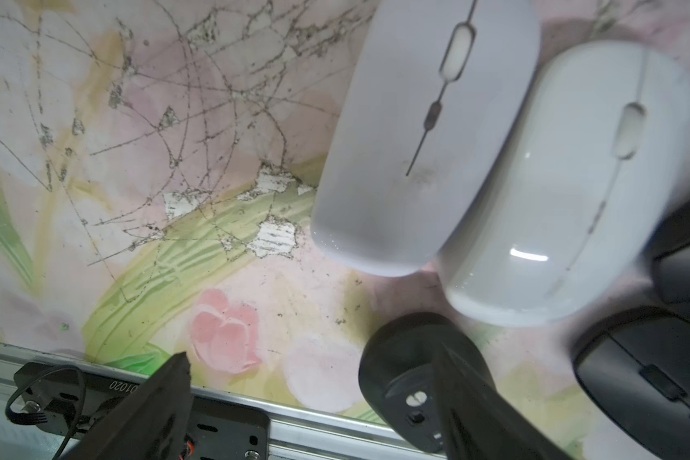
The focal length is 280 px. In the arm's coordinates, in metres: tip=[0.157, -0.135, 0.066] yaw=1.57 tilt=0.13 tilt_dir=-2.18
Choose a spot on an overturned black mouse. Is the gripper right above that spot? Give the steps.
Overturned black mouse: pixel (405, 381)
Spot straight below the gripper: (323, 268)
Error right in the picture ≈ 0.039 m
Error up in the picture ≈ -0.032 m
Picture right, in the arm's axes = (cos(yaw), sin(yaw)) = (cos(1.57), sin(1.57)) = (0.001, 1.000)
Picture up, in the arm's axes = (-sin(yaw), cos(yaw)) = (-1.000, 0.001)
Move = error right × picture right + error up × picture up = 0.039 × (0.001, 1.000) + (-0.032) × (-1.000, 0.001) = (0.032, 0.039) m
Goal = tip + move = (0.157, -0.135) + (0.032, 0.039) = (0.189, -0.096) m
Distance to move = √(0.032² + 0.039²) = 0.050 m
Lined up (within 0.02 m)? 0.050 ≥ 0.02, so no
